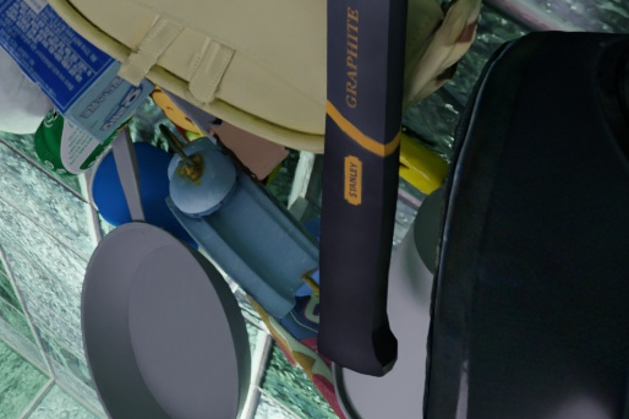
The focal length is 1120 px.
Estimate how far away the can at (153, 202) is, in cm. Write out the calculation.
Endpoints: (108, 150), (200, 250)
Actual span ≈ 11.6 cm
Apparent span = √((200 − 108)² + (250 − 150)²) = 136 px
Depth = focal length × actual span ÷ apparent span = 1120 × 11.6 ÷ 136 = 95.5 cm
